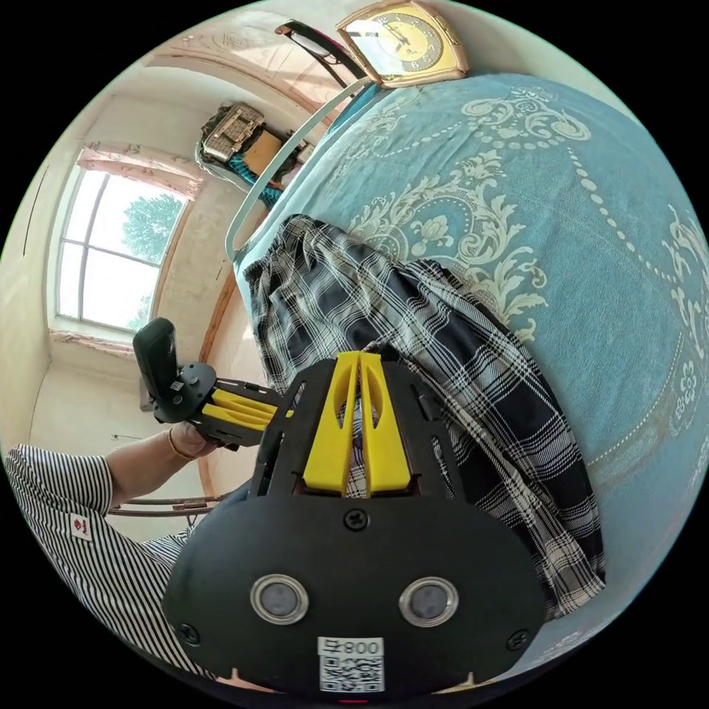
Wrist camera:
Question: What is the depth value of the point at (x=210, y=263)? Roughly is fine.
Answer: 2.58m

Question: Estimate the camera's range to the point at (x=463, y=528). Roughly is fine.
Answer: 0.04m

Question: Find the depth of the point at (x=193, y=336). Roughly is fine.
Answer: 3.21m

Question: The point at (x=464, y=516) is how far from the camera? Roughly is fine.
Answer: 0.04m

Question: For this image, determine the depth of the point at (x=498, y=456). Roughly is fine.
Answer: 0.13m

